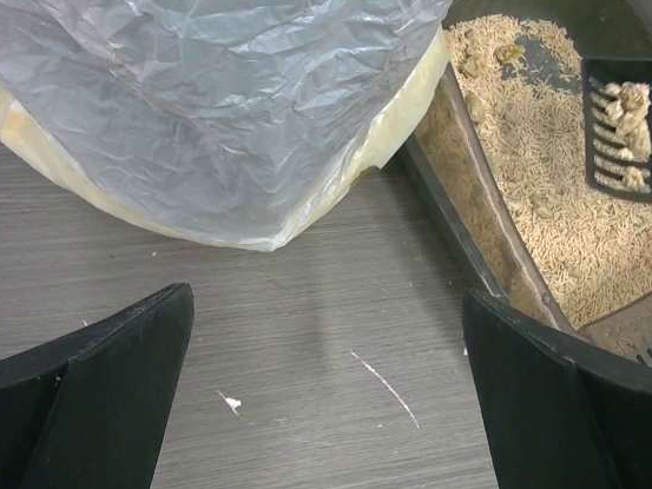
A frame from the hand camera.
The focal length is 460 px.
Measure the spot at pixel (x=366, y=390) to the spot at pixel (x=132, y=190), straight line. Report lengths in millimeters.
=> 225
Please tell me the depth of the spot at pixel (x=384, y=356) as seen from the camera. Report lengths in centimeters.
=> 36.2
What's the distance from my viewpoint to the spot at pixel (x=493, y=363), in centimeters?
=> 12.0
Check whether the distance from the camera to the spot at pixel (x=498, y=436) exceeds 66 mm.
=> Yes
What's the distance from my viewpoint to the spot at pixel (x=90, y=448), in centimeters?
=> 8.8
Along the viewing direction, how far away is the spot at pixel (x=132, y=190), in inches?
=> 9.3
